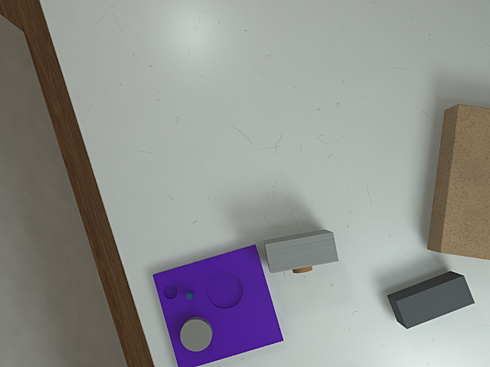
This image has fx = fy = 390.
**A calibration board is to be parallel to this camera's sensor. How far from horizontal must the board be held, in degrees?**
3

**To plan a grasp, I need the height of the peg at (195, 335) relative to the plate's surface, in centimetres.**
1.1

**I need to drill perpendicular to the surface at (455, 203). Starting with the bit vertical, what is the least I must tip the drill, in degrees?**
0

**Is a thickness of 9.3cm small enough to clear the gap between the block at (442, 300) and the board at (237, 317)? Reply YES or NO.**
YES

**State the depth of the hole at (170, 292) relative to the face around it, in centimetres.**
0.5

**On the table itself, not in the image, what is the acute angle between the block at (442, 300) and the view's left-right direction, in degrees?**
21

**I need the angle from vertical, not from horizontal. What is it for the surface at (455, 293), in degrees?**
90

